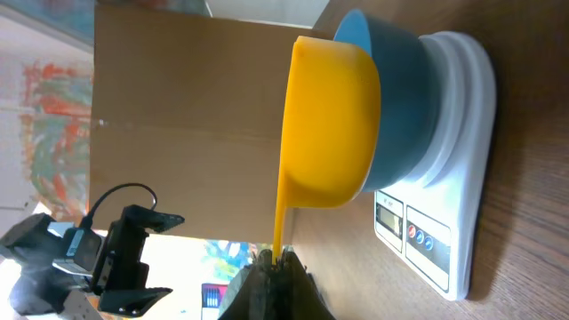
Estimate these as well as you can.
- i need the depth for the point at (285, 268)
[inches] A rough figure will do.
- Approximately 3 in.
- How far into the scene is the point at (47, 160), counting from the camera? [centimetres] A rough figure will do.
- The depth is 236 cm.
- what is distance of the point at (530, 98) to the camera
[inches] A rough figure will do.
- The point at (530, 98) sits about 7 in away.
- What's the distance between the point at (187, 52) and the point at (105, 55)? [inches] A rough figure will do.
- I get 11 in.
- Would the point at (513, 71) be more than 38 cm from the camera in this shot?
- nope
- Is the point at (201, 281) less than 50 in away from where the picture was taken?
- nope
